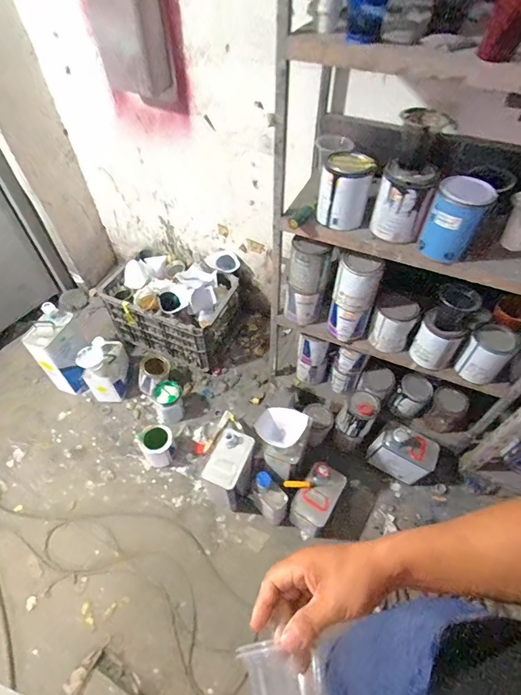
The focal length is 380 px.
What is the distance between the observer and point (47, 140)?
143.8 cm

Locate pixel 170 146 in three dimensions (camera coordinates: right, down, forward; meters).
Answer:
(-0.308, -0.690, 1.309)

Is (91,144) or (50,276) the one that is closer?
(91,144)

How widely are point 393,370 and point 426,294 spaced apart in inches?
16.11

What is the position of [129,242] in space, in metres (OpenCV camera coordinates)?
(-0.630, -0.506, 1.832)

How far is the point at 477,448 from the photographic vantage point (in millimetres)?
1265

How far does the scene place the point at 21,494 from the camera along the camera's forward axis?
1303 millimetres

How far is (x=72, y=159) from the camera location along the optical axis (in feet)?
5.107

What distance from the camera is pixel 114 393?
1469 mm

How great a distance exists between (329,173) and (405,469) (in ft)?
3.165

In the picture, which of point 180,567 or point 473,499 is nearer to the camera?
point 180,567

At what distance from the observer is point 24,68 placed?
126.4cm

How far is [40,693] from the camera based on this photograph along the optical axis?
0.973 meters

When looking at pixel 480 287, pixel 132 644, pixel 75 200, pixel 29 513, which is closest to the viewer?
pixel 480 287

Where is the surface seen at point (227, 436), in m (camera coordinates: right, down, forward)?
(-0.100, 0.266, 1.137)

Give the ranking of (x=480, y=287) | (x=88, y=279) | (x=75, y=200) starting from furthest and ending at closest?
(x=88, y=279)
(x=75, y=200)
(x=480, y=287)

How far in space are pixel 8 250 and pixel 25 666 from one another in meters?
1.423

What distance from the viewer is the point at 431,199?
725 millimetres

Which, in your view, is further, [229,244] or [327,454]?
[229,244]

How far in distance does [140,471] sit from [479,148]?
1387 mm

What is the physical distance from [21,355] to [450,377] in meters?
1.724

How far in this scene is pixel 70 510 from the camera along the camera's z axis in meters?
1.270

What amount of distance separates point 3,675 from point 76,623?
0.613 feet
